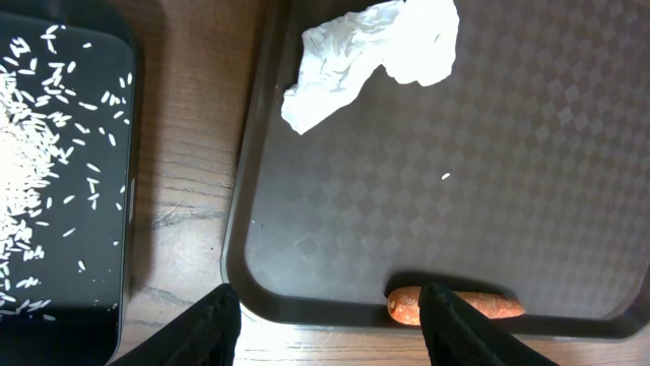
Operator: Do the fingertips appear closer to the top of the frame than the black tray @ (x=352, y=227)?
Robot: no
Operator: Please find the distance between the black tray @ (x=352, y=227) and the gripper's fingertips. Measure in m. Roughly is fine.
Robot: approximately 0.14 meters
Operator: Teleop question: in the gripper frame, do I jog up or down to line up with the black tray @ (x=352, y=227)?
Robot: down
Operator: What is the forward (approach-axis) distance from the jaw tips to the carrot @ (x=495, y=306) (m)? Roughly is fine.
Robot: approximately 0.12 meters
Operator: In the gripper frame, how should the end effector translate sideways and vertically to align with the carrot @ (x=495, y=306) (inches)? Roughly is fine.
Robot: 5 inches to the right, 5 inches down
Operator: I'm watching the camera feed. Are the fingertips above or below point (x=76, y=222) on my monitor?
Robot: below
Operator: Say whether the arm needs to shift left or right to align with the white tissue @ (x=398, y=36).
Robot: right
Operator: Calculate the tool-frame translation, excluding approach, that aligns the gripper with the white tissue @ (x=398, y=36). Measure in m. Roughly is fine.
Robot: 0.04 meters to the right, 0.07 meters up
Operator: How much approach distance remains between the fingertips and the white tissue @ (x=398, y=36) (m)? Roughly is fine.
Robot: approximately 0.12 meters
